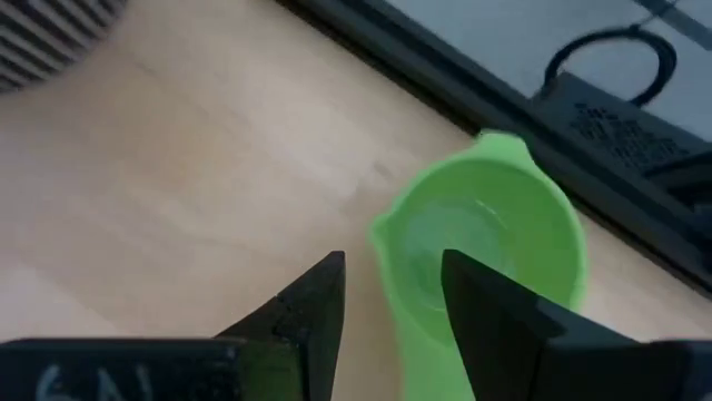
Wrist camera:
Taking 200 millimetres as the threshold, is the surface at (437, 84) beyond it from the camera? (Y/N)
N

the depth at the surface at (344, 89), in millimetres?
about 170 millimetres

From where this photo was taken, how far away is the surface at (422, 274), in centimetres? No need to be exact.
about 13 centimetres

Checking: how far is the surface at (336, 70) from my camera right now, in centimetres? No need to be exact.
about 17 centimetres

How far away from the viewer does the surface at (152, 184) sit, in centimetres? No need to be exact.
about 16 centimetres

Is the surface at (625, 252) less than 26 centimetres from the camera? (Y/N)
Y

